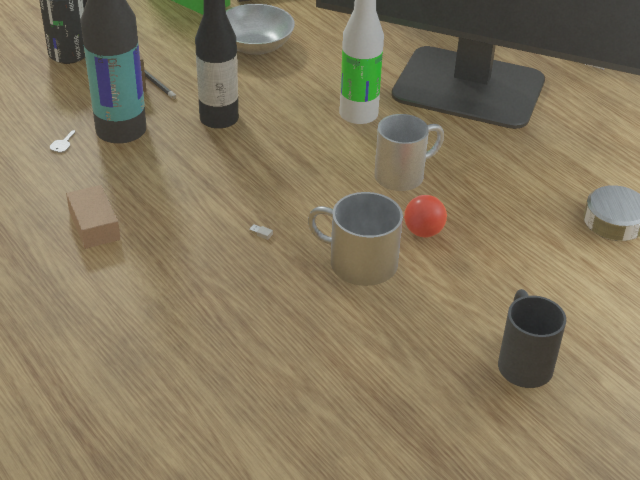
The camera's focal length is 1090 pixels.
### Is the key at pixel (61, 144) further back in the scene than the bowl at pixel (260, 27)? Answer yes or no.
no

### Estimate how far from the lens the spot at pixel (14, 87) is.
Looks like 1.70 meters.

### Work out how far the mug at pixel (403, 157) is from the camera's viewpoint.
About 1.49 meters.

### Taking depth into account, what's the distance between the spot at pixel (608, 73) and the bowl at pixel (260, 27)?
Straight line: 0.58 meters.

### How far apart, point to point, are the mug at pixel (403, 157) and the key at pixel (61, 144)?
Just about 0.50 meters.

